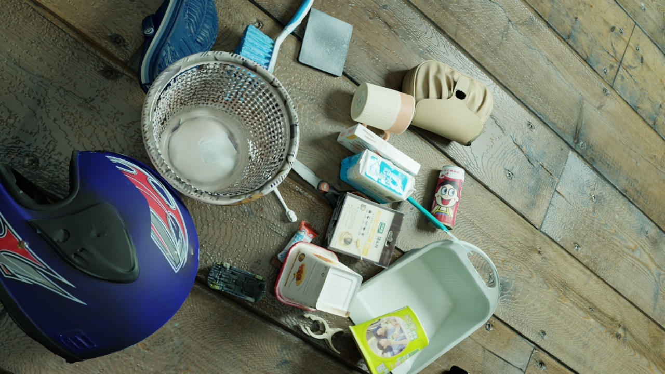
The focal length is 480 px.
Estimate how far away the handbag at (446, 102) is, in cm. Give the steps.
Edge pixels: (402, 83), (488, 118)
Real size ~ 20.1 cm
Size in pixels = sqrt((488 - 402)**2 + (118 - 83)**2) = 93 px
Depth = focal length * real size / size in pixels = 480 * 20.1 / 93 = 103.7 cm
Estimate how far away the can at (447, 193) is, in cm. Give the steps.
Edge pixels: (455, 165), (441, 223)
Real size ~ 12.8 cm
Size in pixels = sqrt((455 - 441)**2 + (223 - 165)**2) = 60 px
Depth = focal length * real size / size in pixels = 480 * 12.8 / 60 = 102.4 cm
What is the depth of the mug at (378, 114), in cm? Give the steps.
Edge pixels: (351, 101), (412, 120)
Real size ~ 12.9 cm
Size in pixels = sqrt((412 - 351)**2 + (120 - 101)**2) = 64 px
Depth = focal length * real size / size in pixels = 480 * 12.9 / 64 = 96.8 cm
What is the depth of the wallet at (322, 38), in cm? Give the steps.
Edge pixels: (332, 16), (319, 69)
Real size ~ 11.1 cm
Size in pixels = sqrt((332 - 319)**2 + (69 - 16)**2) = 55 px
Depth = focal length * real size / size in pixels = 480 * 11.1 / 55 = 96.9 cm
